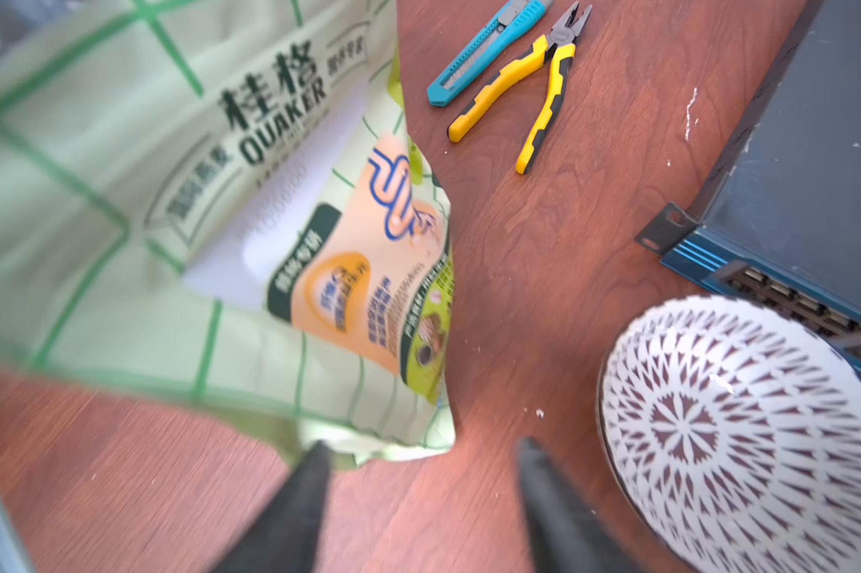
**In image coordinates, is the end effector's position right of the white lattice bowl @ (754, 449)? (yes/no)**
no

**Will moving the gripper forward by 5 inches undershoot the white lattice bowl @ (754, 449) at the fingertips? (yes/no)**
no

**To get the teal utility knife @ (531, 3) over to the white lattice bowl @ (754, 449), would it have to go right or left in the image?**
right

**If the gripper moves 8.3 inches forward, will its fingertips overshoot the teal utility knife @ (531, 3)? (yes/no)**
no

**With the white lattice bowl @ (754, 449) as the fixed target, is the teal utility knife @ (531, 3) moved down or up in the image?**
down

